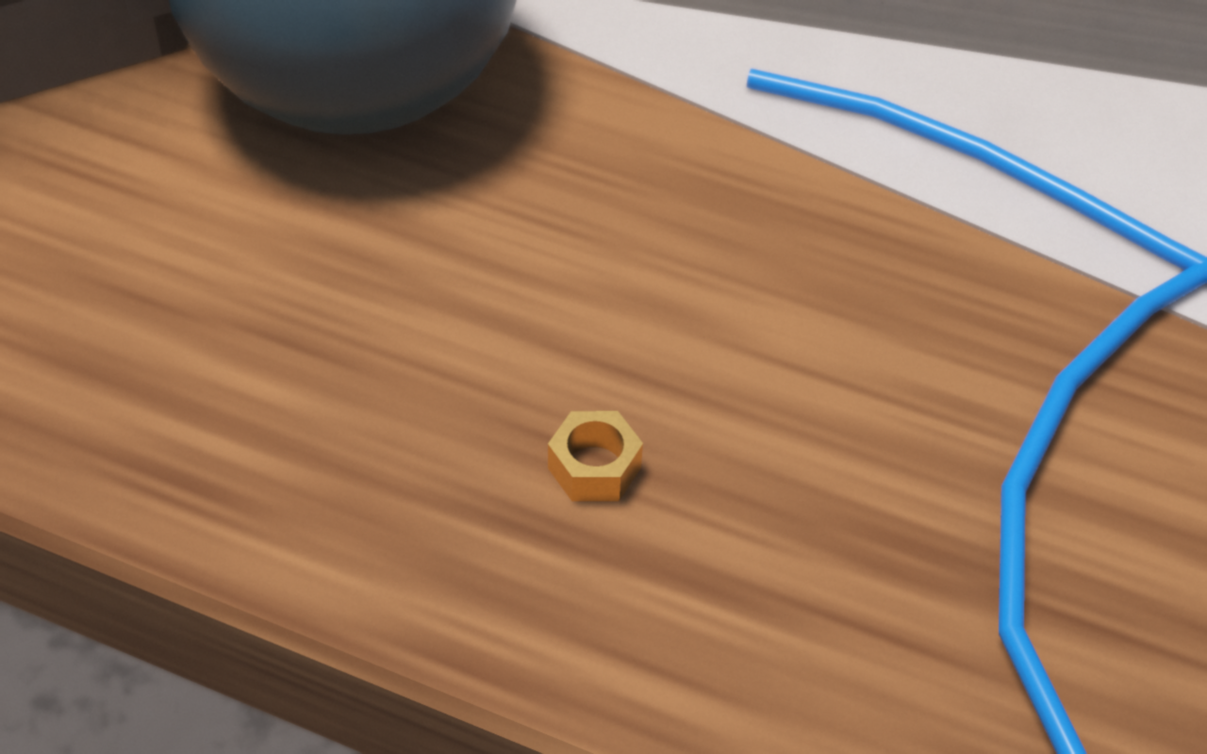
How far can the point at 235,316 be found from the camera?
0.293 m

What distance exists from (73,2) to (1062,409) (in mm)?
190

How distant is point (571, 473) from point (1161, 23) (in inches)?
5.92

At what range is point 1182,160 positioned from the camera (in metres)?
0.322

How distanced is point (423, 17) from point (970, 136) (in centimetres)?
10.5

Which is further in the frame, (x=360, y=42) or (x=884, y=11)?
(x=884, y=11)

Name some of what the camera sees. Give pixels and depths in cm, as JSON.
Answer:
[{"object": "nut", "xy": [598, 435], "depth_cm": 27.5}]

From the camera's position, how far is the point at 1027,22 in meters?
0.333

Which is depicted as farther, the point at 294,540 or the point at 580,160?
the point at 580,160

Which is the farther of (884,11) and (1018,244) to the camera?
(884,11)

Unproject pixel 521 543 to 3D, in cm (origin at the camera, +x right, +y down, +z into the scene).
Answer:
(-1.3, 2.6, 26.5)

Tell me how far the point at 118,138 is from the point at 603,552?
0.127 meters

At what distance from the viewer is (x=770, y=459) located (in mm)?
276

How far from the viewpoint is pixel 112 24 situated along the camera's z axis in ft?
1.059

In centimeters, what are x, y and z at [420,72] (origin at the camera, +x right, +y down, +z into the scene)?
(-3.1, -5.1, 29.0)

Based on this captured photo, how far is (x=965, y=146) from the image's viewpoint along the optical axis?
0.319 m

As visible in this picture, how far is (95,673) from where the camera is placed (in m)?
1.054

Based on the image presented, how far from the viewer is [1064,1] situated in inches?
12.89
